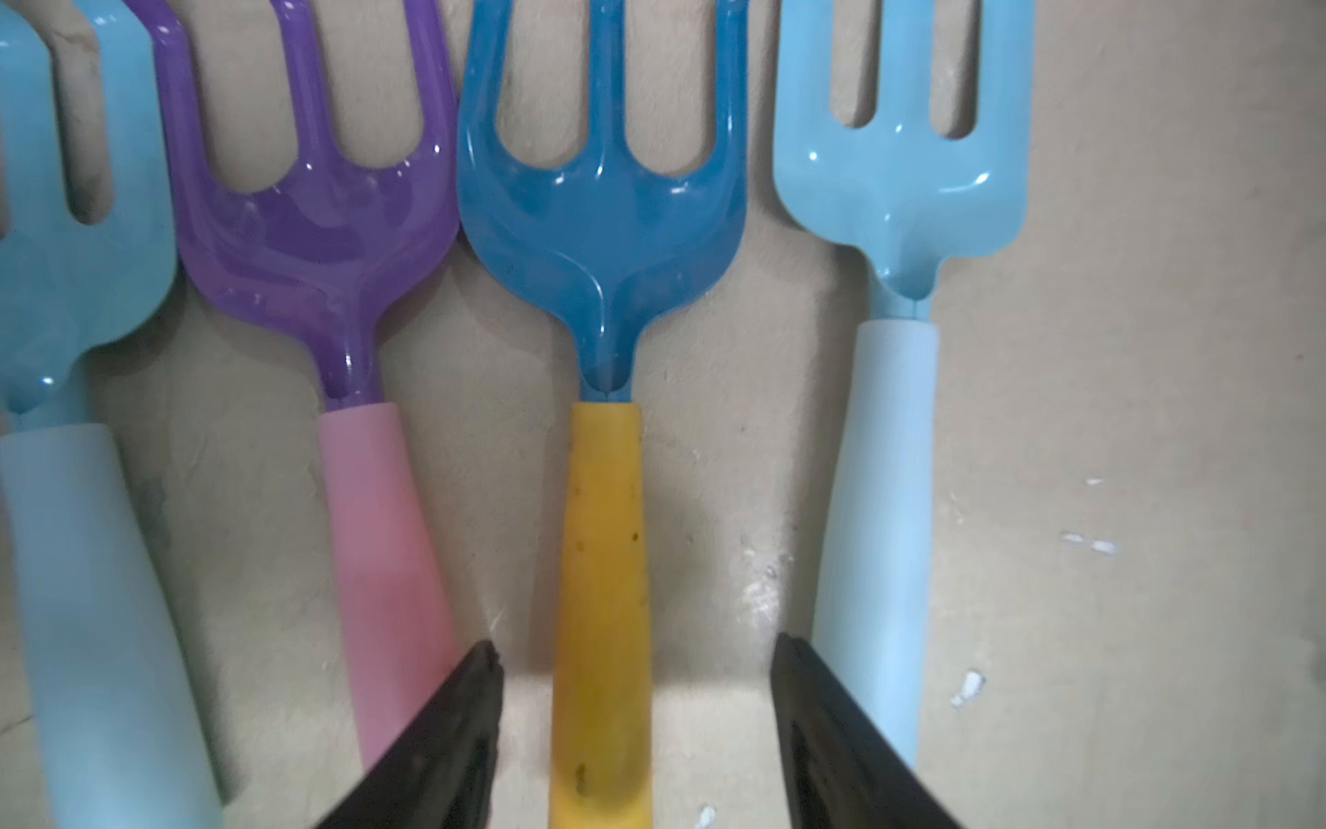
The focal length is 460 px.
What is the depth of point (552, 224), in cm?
11.1
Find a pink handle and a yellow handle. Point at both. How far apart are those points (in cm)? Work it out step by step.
Pink handle: pixel (402, 654), depth ≈ 10.2 cm
Yellow handle: pixel (601, 796), depth ≈ 9.9 cm
Offset across the image ≈ 5.1 cm
Depth offset = 10.2 − 9.9 = 0.3 cm
Straight-line distance = √(offset across the image² + depth offset²) = √(5.1² + 0.3²) = 5.1 cm
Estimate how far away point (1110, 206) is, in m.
0.12
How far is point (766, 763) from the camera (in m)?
0.12
